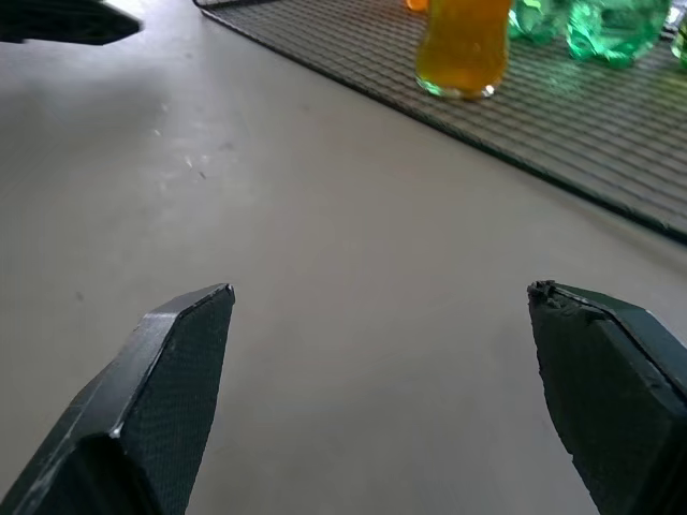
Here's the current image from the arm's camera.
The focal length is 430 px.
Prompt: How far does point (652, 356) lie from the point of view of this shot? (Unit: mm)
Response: 64 mm

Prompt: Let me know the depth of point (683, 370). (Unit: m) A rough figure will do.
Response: 0.06 m

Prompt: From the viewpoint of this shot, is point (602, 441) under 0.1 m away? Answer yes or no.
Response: yes

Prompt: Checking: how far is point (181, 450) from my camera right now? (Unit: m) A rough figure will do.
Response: 0.07 m

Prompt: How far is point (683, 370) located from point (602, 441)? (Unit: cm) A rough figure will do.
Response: 2 cm

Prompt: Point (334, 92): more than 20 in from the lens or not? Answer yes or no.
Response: no

